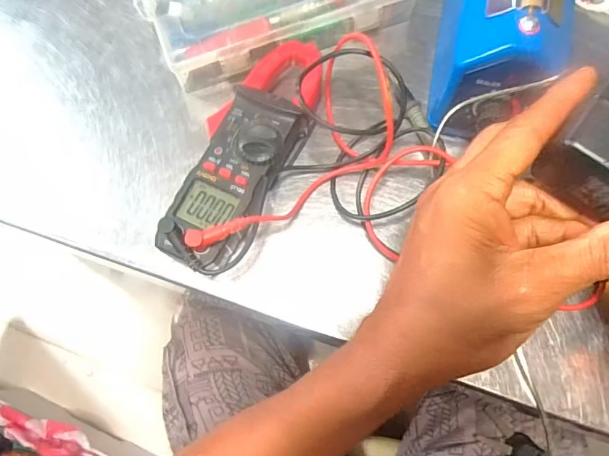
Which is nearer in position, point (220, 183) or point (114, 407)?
point (220, 183)

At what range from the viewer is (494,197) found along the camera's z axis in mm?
195

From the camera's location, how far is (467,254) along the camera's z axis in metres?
0.193

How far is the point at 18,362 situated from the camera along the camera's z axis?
3.131 ft

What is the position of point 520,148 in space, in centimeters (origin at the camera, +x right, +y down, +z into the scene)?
(9.6, -3.5, 20.1)

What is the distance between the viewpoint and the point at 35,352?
0.974 meters

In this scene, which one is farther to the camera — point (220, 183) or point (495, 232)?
point (220, 183)

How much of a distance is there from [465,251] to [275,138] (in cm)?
15.3

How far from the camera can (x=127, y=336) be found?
41.87 inches

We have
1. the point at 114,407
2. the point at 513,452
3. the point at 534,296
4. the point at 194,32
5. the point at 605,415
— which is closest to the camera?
the point at 534,296

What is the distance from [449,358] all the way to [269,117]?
194 millimetres

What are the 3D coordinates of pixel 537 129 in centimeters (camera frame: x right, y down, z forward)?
(10.4, -4.4, 20.2)

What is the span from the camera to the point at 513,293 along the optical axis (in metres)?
0.187

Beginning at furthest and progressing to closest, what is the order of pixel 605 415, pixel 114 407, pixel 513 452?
pixel 114 407 → pixel 513 452 → pixel 605 415

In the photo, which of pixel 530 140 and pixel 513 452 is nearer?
pixel 530 140

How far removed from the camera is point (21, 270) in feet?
3.957

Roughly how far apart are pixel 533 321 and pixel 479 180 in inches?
2.49

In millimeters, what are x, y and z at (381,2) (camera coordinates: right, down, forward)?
(57, -167, 336)

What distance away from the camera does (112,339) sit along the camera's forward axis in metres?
1.056

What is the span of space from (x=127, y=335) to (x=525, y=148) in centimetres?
105.0

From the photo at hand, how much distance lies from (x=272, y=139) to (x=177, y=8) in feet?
0.435

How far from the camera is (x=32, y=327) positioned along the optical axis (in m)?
1.019

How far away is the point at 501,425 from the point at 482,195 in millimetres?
398
